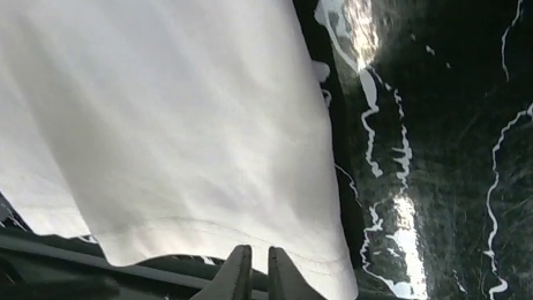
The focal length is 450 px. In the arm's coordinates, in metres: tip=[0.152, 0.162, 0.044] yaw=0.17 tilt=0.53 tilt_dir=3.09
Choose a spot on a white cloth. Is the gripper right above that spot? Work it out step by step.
White cloth: pixel (114, 60)
Spot straight below the gripper: (299, 201)
Gap right in the picture ≈ -0.075 m
Gap up in the picture ≈ 0.040 m
Picture right, in the arm's axes = (cos(yaw), sin(yaw)) = (cos(0.17), sin(0.17)) = (0.986, 0.169)
Picture up, in the arm's axes = (-sin(yaw), cos(yaw)) = (-0.169, 0.986)
Move = gap right · picture right + gap up · picture up = -0.075 · (0.986, 0.169) + 0.040 · (-0.169, 0.986) = (-0.081, 0.027) m
New position = tip + move = (0.152, 0.162) + (-0.081, 0.027) = (0.071, 0.189) m
Length of the move = √((-0.081)² + 0.027²) = 0.085 m
Lined up (within 0.02 m)? 0.085 ≥ 0.02, so no
